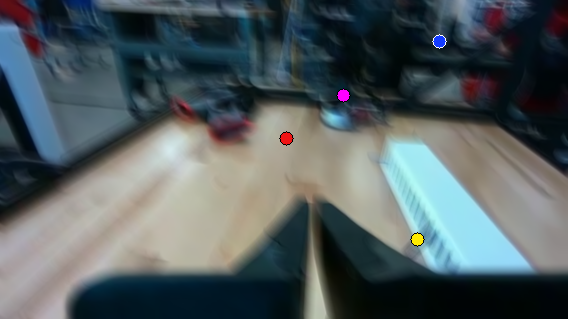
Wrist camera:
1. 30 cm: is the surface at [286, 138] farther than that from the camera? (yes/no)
Yes
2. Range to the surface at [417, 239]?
30.8 cm
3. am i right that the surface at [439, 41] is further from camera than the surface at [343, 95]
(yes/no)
Yes
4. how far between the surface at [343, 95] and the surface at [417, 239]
44.0 cm
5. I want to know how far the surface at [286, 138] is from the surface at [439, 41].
99.1 cm
